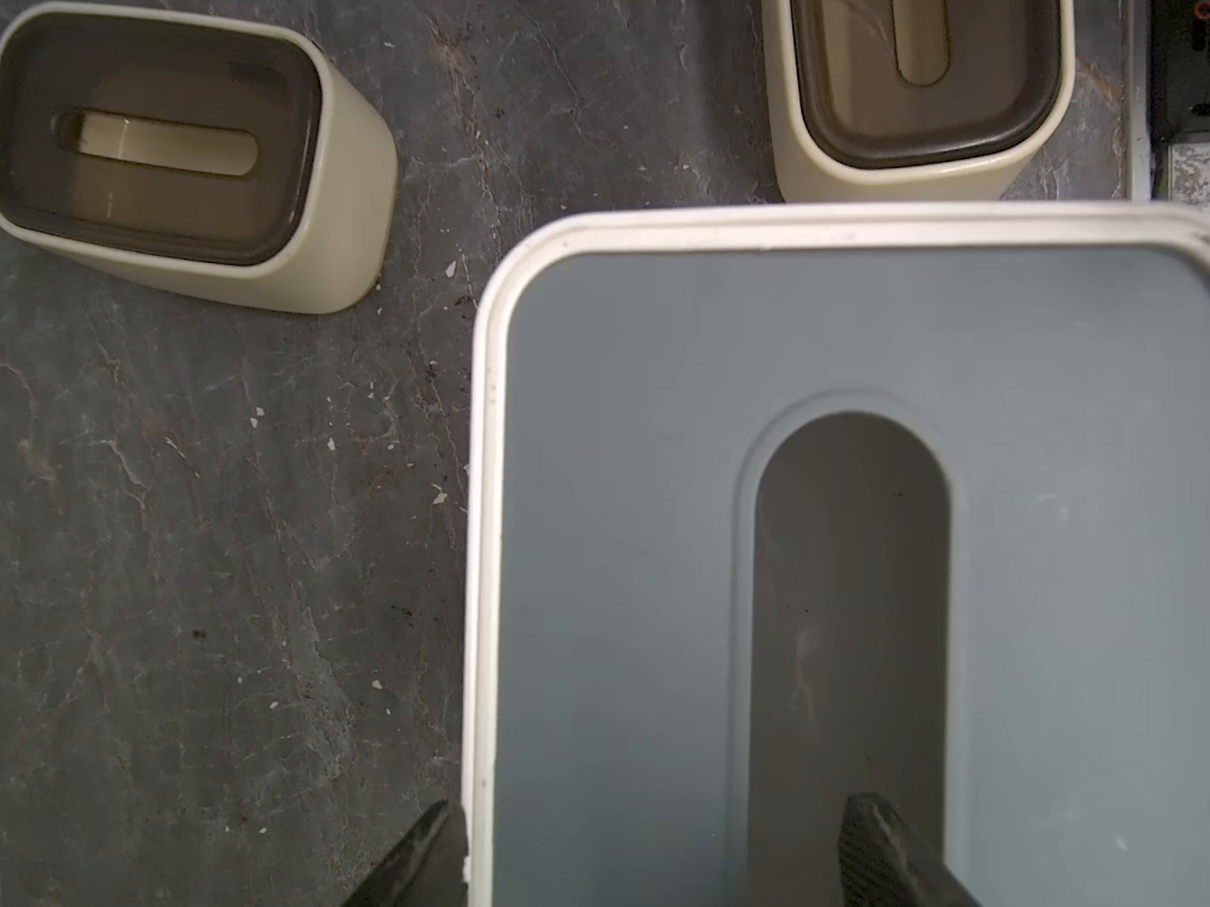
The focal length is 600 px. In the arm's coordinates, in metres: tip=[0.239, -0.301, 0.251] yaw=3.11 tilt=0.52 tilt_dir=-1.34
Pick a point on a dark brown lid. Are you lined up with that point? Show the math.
Dark brown lid: at (928, 70)
Spot straight below the gripper: (656, 837)
Error right in the image ≈ 0.096 m
Error up in the image ≈ 0.231 m
Image right, in the arm's axes = (cos(yaw), sin(yaw)) = (cos(3.11), sin(3.11)) = (-1.000, 0.032)
Image up, in the arm's axes = (-sin(yaw), cos(yaw)) = (-0.032, -1.000)
Move = error right · image right + error up · image up = 0.096 · (-1.000, 0.032) + 0.231 · (-0.032, -1.000) = (-0.103, -0.228) m
Goal = tip + move = (0.239, -0.301) + (-0.103, -0.228) = (0.136, -0.529) m
Distance to move = √((-0.103)² + (-0.228)²) = 0.250 m
Lined up (within 0.02 m)? 0.250 ≥ 0.02, so no
